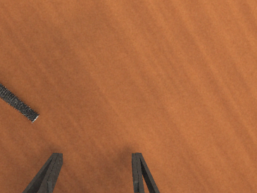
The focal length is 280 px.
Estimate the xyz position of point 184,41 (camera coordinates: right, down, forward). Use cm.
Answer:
(2.6, -2.6, 13.1)

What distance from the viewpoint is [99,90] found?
13.6 centimetres

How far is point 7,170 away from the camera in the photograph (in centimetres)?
14.7

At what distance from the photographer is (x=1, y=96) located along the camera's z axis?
12.8cm

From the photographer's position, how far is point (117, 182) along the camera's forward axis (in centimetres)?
15.2

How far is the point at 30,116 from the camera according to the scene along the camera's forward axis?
132 millimetres

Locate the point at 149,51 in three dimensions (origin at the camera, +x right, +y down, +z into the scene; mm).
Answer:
(10, -21, 132)

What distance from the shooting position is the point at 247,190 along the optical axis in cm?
15.7

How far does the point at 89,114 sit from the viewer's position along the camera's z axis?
0.459 feet

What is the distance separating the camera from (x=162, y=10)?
0.413 ft

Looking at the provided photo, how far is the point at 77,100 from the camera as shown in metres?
0.137
